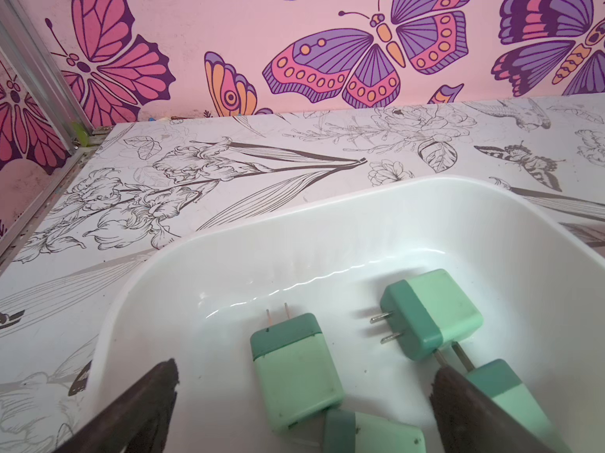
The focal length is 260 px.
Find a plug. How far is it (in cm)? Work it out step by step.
Location: (295, 368)
Edges: (258, 377), (328, 351)
Apparent span = sqrt((328 - 258)**2 + (377 - 351)**2) = 75 px
Actual span ~ 4.0 cm
Depth = focal length * actual span / apparent span = 260 * 4.0 / 75 = 13.9 cm
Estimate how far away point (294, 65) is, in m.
0.388
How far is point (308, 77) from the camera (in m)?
0.399
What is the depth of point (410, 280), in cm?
17.3
